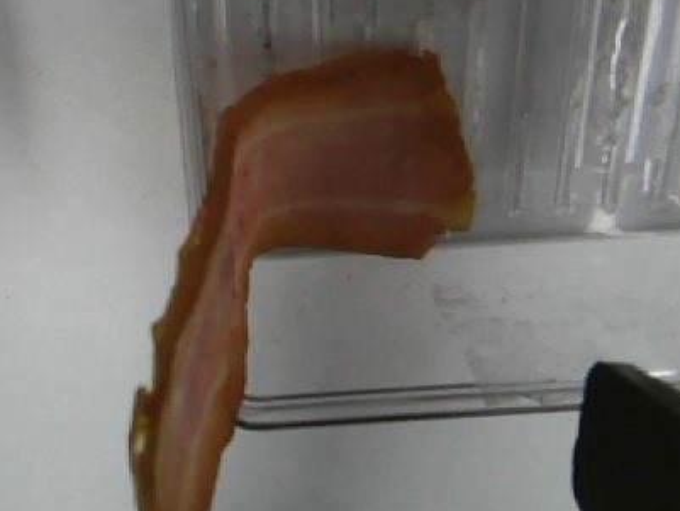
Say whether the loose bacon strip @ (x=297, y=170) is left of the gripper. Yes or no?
No
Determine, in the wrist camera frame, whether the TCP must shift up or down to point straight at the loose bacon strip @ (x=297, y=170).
up
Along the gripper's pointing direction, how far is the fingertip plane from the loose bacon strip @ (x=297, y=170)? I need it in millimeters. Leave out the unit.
67
